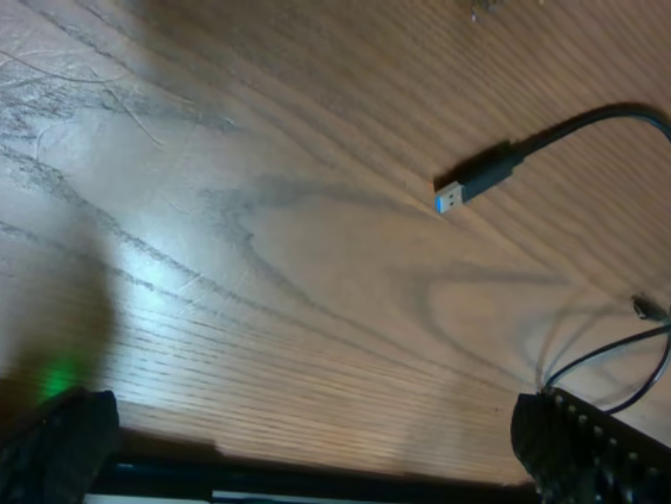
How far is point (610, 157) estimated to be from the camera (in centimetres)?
23.6

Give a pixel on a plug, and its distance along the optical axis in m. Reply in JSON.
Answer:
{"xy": [478, 184], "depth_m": 0.219}

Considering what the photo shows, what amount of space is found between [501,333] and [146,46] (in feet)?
0.828

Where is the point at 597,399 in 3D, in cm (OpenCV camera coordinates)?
(21.5, 12.1, 37.8)

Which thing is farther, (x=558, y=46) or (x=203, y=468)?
(x=203, y=468)

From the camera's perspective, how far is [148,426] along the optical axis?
0.822 ft

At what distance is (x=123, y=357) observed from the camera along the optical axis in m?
0.219

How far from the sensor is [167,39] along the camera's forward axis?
15.1 cm

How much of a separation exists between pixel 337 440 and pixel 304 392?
0.060 meters

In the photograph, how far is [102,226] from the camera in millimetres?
180

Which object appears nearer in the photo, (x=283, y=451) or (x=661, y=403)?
(x=283, y=451)

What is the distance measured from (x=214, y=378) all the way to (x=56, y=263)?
10.1 cm

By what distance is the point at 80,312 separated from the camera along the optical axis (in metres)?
0.199

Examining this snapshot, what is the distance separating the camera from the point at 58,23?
13.9 centimetres

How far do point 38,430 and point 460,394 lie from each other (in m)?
0.288

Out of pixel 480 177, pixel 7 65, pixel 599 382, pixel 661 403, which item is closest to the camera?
pixel 7 65

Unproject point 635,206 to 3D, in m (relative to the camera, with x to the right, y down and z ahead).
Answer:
(0.170, -0.026, 0.262)

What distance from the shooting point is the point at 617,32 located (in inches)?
7.79
